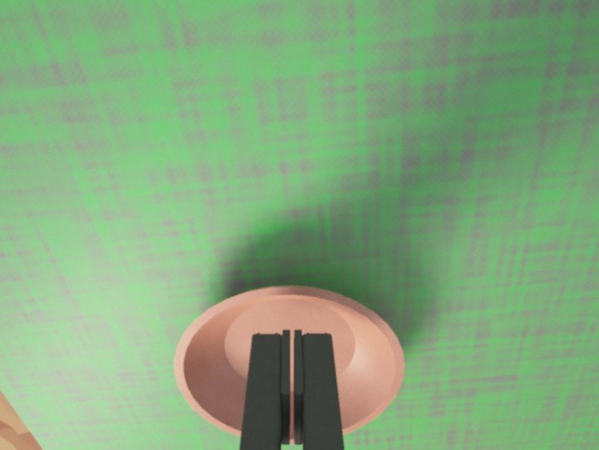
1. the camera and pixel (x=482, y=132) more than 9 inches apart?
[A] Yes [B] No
[B]
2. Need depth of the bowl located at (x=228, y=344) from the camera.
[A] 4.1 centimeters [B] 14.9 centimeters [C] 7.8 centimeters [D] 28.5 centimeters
[B]
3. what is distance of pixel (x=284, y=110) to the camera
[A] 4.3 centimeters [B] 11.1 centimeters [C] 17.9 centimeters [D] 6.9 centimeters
[B]
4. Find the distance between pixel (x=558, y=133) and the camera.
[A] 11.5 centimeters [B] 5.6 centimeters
[A]
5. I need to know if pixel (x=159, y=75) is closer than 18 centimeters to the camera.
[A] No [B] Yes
[B]
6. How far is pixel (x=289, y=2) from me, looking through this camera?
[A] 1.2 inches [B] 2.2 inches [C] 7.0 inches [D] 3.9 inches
[D]
